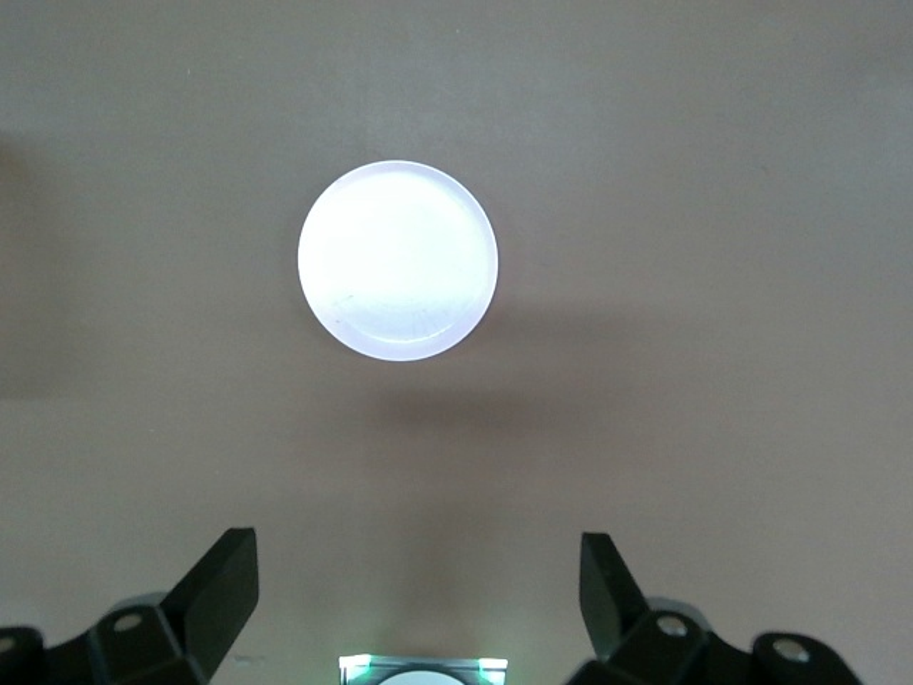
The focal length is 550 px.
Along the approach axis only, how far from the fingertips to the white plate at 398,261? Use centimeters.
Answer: Still 37.3 cm.
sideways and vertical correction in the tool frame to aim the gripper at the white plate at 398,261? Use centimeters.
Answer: Shift 4.4 cm to the left and 9.6 cm up.
